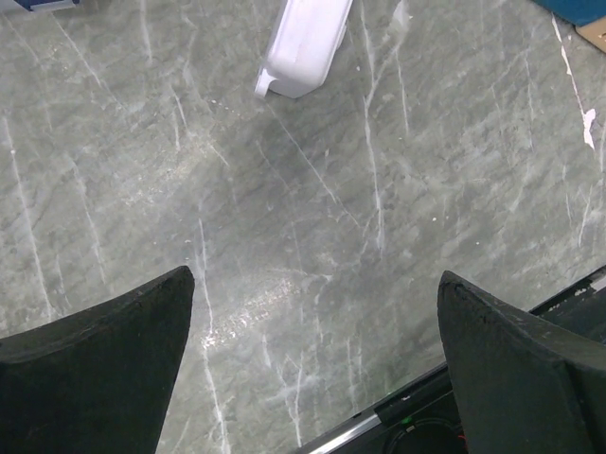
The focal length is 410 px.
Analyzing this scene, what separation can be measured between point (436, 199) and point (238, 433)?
24.2 cm

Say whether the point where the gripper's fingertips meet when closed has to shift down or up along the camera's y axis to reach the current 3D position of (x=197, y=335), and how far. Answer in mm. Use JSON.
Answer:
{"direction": "down", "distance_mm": 61}

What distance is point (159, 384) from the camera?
122mm

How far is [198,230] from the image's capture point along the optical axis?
291 mm

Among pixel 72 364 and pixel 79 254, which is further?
pixel 79 254

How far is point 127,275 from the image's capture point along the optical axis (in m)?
0.29

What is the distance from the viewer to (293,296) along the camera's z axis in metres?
0.31

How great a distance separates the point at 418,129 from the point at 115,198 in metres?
0.22

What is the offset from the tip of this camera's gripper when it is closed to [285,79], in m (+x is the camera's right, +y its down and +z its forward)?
(-0.014, -0.097, 0.070)

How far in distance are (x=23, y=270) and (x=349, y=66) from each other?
0.849ft

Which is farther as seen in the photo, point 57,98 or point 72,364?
point 57,98

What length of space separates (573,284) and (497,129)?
0.16 m

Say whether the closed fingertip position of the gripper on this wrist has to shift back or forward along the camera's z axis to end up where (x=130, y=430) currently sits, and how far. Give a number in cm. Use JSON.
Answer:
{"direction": "back", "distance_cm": 4.4}

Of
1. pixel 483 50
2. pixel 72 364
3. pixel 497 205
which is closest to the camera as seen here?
pixel 72 364

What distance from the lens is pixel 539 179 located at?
0.32 m

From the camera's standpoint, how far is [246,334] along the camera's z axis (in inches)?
12.21

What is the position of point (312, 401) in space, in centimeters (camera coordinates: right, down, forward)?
(0.9, 14.1, 32.8)

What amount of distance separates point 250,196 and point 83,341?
210 mm

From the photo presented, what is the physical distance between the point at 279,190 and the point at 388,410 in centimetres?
20.5

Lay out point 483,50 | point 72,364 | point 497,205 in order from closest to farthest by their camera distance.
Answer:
1. point 72,364
2. point 483,50
3. point 497,205

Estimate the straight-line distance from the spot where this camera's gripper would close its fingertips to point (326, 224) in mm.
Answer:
155

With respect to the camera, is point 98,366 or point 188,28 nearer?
point 98,366

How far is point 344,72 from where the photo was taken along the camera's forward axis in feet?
0.93

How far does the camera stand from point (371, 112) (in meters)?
0.29

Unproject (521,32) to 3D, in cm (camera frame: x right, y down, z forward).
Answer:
(16.4, -14.6, 29.4)

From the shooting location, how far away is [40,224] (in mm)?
277

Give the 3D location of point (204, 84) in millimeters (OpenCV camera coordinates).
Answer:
(-64, -94, 274)
